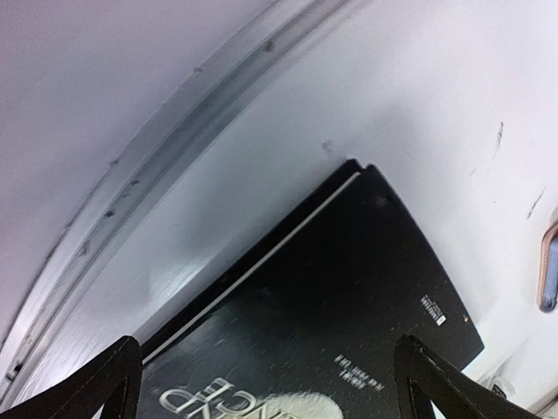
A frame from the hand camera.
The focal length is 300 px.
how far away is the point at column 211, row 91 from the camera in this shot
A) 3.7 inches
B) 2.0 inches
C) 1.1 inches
A) 3.7 inches

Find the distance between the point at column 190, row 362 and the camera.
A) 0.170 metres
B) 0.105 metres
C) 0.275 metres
B) 0.105 metres

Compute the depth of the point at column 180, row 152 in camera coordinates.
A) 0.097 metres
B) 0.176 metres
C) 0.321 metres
A) 0.097 metres

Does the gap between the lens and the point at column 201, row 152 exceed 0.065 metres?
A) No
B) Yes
B) Yes

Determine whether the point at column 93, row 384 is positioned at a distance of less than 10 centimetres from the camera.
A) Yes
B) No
A) Yes

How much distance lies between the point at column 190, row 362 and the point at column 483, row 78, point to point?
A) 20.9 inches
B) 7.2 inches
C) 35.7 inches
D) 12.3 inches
B) 7.2 inches

